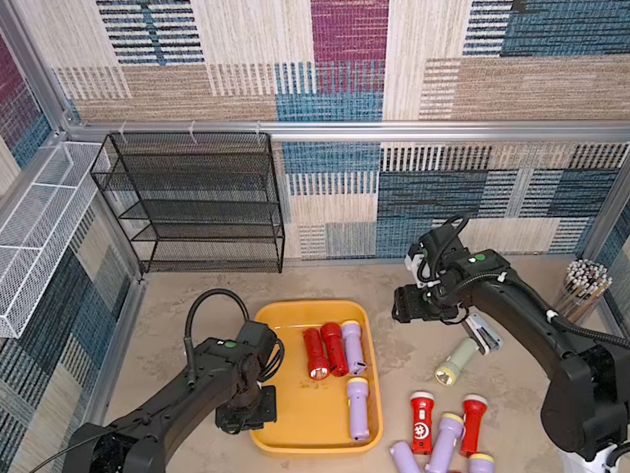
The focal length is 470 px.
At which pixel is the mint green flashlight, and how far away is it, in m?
(446, 374), 0.980 m
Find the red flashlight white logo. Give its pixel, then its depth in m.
(421, 404), 0.936 m
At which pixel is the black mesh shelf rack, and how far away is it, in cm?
(188, 200), 111.3 cm
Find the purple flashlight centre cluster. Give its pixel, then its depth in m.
(450, 429), 0.900 m
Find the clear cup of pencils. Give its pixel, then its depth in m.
(586, 280), 0.928 m
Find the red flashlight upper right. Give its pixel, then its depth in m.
(473, 408), 0.926 m
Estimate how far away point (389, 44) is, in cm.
84.6
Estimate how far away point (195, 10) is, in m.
0.792
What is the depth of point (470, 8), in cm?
80.0
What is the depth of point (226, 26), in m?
0.813
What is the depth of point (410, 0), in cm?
78.6
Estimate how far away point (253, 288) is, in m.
1.182
